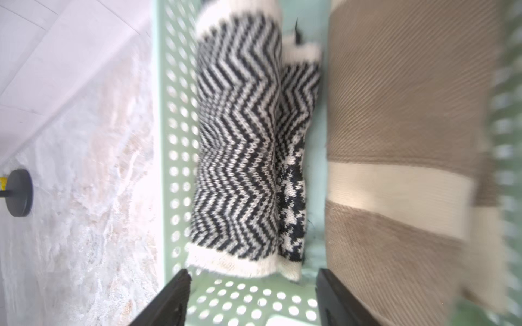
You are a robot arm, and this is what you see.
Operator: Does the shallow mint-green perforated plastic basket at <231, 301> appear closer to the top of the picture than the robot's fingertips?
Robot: No.
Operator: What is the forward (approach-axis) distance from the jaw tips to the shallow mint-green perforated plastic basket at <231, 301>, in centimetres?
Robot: Roughly 4 centimetres.
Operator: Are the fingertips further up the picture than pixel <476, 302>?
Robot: Yes.
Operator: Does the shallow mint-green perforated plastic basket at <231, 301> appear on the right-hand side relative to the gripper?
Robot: no
